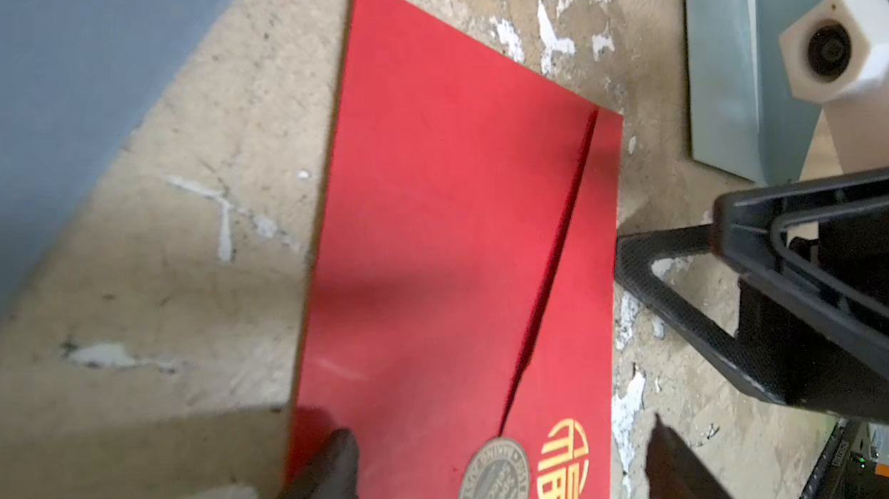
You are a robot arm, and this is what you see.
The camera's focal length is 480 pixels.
What move in the plane normal to the approach direction makes the tool tip face the round seal at (x=492, y=497) head-on?
(A) left: 0.2 inches; down: 1.4 inches
(B) left: 0.2 inches; up: 1.4 inches
(A) left: 0.2 inches; down: 1.4 inches
side-to-side offset of the gold character at (x=561, y=469) from fingertips
right: 0.6 inches
Quick check: fingertips to the round seal at (x=492, y=497), along the approach axis, how far?
0.5 inches
To center the gripper's aim on the gold character at (x=561, y=469), which vertical direction in the camera picture?
(A) down
(B) up
(A) down
